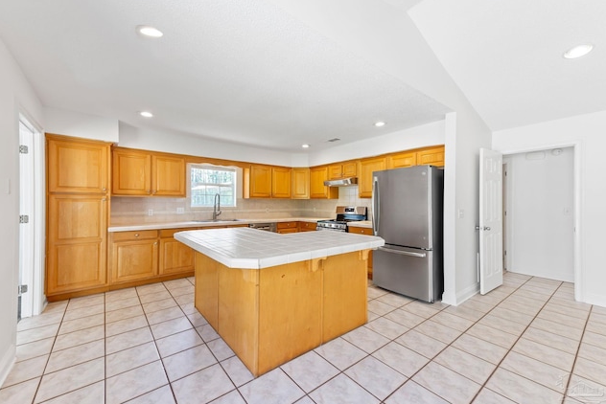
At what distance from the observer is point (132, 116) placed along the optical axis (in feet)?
11.3

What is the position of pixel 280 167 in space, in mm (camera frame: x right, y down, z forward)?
(-497, -773, 5749)

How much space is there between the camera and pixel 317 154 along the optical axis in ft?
18.7

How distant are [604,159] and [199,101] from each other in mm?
4730

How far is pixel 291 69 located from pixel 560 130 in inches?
141

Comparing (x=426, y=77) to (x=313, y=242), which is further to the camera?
(x=426, y=77)

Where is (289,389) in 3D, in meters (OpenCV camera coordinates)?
(-0.09, 1.23, 1.71)

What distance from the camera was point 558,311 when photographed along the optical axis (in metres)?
2.93

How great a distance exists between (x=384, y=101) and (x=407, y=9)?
0.84 meters

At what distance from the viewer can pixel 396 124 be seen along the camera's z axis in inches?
148

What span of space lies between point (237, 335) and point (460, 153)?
3225 mm

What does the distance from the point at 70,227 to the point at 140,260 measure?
0.92 metres

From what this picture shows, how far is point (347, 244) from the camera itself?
219 cm

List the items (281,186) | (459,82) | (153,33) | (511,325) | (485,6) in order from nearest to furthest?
(153,33)
(485,6)
(511,325)
(459,82)
(281,186)

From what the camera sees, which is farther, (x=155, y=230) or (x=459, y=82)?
(x=155, y=230)

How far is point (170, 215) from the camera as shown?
4528 millimetres

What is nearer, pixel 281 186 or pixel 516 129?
pixel 516 129

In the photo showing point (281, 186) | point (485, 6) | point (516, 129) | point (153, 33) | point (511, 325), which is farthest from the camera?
point (281, 186)

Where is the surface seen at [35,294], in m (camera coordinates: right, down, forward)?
(-2.90, 1.00, 2.83)

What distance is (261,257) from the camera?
5.47ft

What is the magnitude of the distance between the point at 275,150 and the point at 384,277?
3.42 metres

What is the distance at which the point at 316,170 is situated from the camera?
5768 mm

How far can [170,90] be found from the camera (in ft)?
8.69
